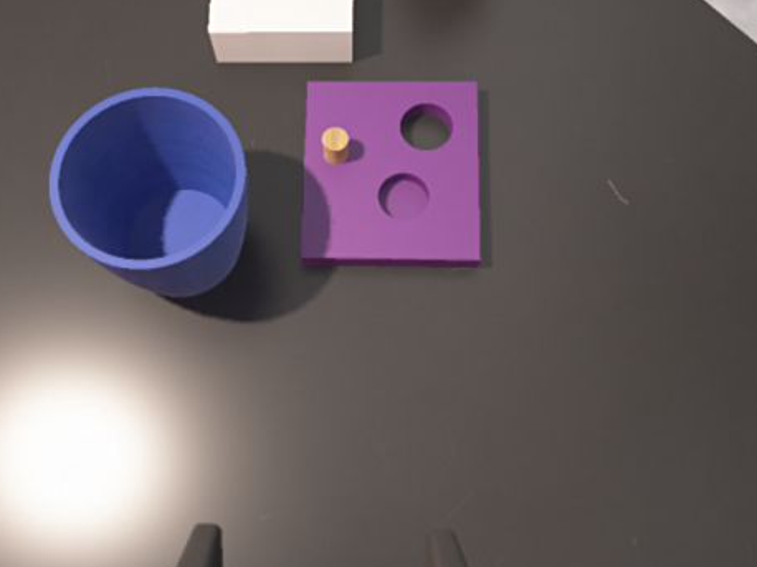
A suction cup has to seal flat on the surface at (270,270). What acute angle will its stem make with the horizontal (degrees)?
90°

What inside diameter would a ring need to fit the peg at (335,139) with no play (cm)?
1.3cm

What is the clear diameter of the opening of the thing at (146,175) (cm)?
8.3cm

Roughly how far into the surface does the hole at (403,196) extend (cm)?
0.9cm

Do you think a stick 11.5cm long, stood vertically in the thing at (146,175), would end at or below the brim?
no

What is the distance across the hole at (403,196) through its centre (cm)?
2.8cm

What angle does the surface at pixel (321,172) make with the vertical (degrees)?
90°

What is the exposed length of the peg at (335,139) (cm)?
1.6cm

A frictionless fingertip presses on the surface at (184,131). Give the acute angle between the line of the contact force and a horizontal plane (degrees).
7°

